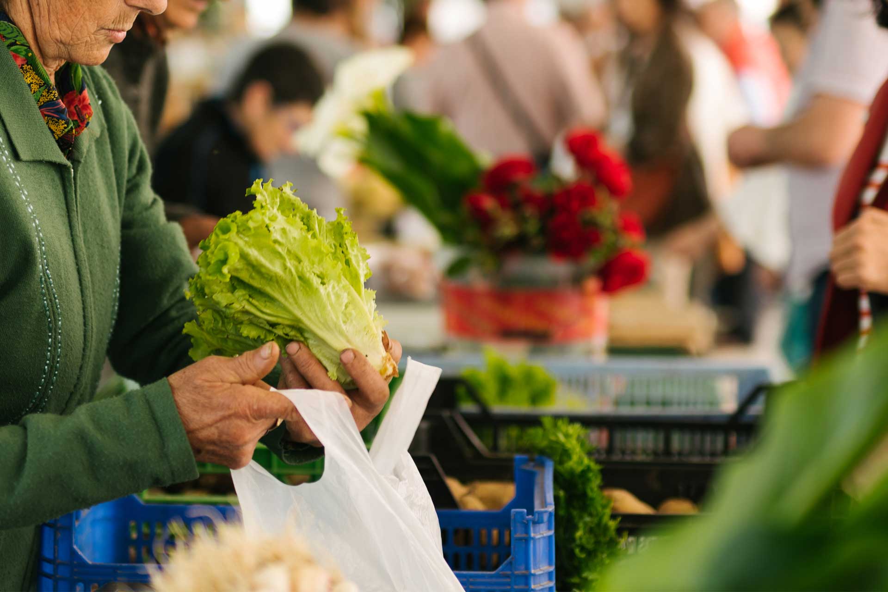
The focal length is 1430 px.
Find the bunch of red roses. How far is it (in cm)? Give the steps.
Position in the image: (562, 213)
Edges: (466, 195), (644, 232)
Apparent span = sqrt((644 - 466)**2 + (232 - 195)**2) = 182 px
Real span ~ 32.6 cm
Depth = focal length * real span / apparent span = 1430 * 32.6 / 182 = 256.1 cm
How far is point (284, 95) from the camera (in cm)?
291.9
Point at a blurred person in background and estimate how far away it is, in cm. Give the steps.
Position in the image: (237, 136)
Edges: (178, 201), (306, 54)
Apparent span = sqrt((306 - 178)**2 + (201 - 54)**2) = 195 px
Real span ~ 38.2 cm
Depth = focal length * real span / apparent span = 1430 * 38.2 / 195 = 280.1 cm
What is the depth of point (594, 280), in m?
2.587
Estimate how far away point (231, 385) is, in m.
1.547
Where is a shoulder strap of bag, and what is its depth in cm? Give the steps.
Position in the image: (509, 98)
Edges: (471, 36), (546, 159)
Apparent span = sqrt((546 - 471)**2 + (159 - 36)**2) = 144 px
Real span ~ 34.1 cm
Depth = focal length * real span / apparent span = 1430 * 34.1 / 144 = 338.6 cm
